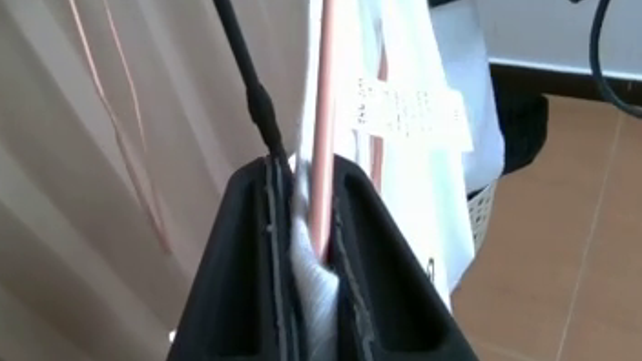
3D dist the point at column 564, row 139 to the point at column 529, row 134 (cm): 49
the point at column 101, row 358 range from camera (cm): 122
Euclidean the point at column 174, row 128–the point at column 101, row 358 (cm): 53
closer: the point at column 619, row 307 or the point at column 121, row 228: point at column 121, row 228
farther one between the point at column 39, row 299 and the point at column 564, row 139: point at column 564, row 139
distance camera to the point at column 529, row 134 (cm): 130
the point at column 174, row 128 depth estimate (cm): 127
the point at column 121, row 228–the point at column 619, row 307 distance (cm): 111
